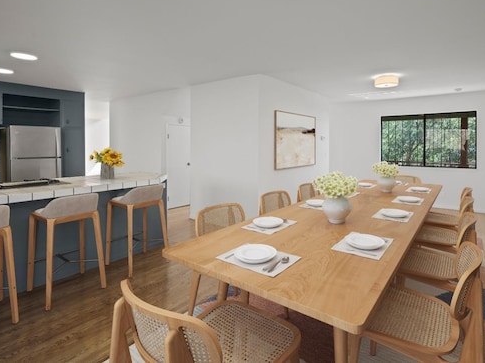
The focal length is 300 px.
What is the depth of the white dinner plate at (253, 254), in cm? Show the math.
Opposite edges: (234, 254), (277, 254)
Real span ≈ 20.5 cm
Span in pixels = 277 - 234 = 43 px
Depth = focal length × real span / span in pixels = 300 × 20.5 / 43 = 143.0 cm
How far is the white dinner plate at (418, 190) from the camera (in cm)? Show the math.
Opposite edges: (407, 189), (430, 190)
Real span ≈ 25.1 cm
Span in pixels = √((430 - 407)² + (190 - 189)²) = 23 px
Depth = focal length × real span / span in pixels = 300 × 25.1 / 23 = 327.4 cm
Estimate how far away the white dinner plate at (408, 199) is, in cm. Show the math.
Opposite edges: (395, 199), (422, 200)
Real span ≈ 24.8 cm
Span in pixels = √((422 - 395)² + (200 - 199)²) = 27 px
Depth = focal length × real span / span in pixels = 300 × 24.8 / 27 = 275.6 cm
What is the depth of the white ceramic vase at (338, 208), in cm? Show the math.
Opposite edges: (322, 208), (351, 208)
Real span ≈ 19.5 cm
Span in pixels = 351 - 322 = 29 px
Depth = focal length × real span / span in pixels = 300 × 19.5 / 29 = 201.7 cm
